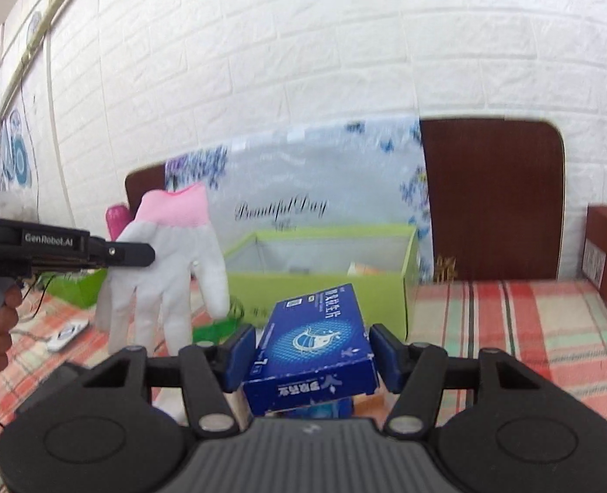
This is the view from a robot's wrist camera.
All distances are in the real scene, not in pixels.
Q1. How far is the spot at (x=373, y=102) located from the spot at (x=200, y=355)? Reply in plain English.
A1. The distance separating the spot at (x=373, y=102) and the spot at (x=200, y=355) is roughly 17.6 inches.

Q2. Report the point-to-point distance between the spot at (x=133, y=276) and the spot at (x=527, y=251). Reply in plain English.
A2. The straight-line distance between the spot at (x=133, y=276) and the spot at (x=527, y=251) is 19.4 inches.

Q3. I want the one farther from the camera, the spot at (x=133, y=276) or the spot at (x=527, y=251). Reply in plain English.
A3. Between the spot at (x=133, y=276) and the spot at (x=527, y=251), the one lying at greater depth is the spot at (x=527, y=251).

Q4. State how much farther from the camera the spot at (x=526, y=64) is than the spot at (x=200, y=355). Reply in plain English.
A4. The spot at (x=526, y=64) is farther from the camera than the spot at (x=200, y=355) by 9.2 inches.

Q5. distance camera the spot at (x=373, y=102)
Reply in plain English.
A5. In this image, the depth of the spot at (x=373, y=102) is roughly 17.2 inches.

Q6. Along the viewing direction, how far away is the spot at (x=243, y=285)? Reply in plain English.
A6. From the lens, the spot at (x=243, y=285) is about 16.0 inches away.

